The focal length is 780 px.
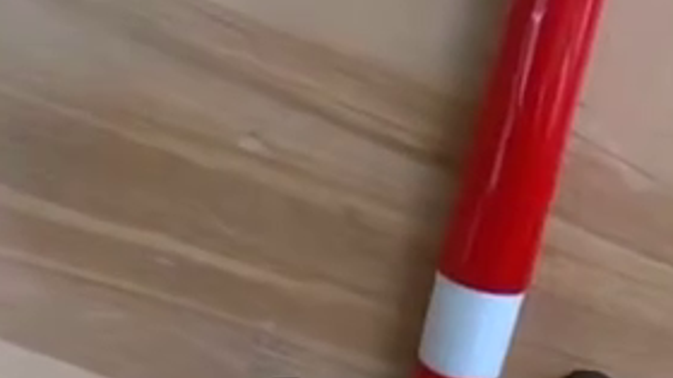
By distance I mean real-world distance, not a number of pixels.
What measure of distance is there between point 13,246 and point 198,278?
21 millimetres

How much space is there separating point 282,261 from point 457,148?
2.3 centimetres

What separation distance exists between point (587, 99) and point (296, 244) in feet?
0.116

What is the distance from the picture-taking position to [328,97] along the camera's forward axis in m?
0.085

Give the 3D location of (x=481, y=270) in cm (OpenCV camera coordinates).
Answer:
(1.6, 0.9, 8.2)

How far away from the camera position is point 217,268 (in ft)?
0.291

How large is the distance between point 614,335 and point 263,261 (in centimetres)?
4.2

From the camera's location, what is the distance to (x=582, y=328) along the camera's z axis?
9.0cm

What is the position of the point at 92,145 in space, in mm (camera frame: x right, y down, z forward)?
(-26, -4, 86)

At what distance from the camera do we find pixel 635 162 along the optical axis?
0.281ft

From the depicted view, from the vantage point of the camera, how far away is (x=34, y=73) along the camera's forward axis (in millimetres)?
84

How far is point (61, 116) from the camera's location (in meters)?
0.085

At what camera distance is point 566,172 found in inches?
3.39

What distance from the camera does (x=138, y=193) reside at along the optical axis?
0.285 feet

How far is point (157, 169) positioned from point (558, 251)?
0.151 ft

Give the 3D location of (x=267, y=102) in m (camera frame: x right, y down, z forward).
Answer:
(-0.007, -0.009, 0.085)

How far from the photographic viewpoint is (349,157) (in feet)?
0.282

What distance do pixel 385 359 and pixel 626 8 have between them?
4.7cm
